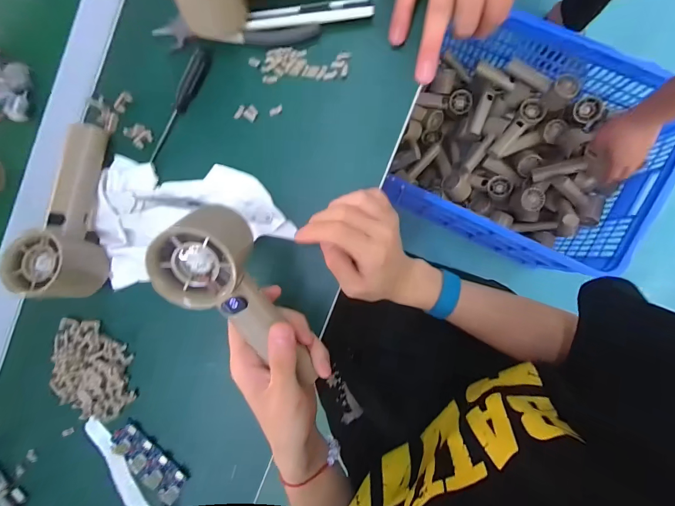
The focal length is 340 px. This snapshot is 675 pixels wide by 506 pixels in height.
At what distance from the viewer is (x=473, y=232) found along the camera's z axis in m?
0.91

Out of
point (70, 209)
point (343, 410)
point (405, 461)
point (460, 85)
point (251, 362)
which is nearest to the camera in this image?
point (251, 362)

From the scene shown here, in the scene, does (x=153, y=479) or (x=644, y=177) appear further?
(x=644, y=177)

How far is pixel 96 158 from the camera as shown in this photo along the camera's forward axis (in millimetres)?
315

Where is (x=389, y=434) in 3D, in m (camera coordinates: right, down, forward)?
(0.062, 0.218, 0.401)

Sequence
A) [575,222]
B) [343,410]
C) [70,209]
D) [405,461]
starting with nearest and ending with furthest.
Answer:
[70,209], [405,461], [343,410], [575,222]

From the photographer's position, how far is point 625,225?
2.275 feet

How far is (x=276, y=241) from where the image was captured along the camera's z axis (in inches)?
12.25

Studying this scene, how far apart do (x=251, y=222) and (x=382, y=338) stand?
0.781ft

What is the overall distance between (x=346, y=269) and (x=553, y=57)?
2.453ft

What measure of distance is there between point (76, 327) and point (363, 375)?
1.059 ft

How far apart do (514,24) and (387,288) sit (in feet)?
2.32

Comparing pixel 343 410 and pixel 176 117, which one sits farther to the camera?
pixel 343 410

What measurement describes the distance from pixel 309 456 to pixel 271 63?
0.35 m

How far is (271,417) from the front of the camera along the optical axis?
0.25m

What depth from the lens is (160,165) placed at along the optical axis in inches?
12.61

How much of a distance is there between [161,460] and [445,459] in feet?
0.87

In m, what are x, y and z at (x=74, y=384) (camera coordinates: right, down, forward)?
(-0.256, 0.128, 0.323)

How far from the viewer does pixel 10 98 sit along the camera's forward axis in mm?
325

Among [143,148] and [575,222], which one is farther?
[575,222]

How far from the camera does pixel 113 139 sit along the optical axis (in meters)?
0.32

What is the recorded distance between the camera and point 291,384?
24.4 cm

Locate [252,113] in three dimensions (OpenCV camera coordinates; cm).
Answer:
(-7.9, -13.0, 31.2)
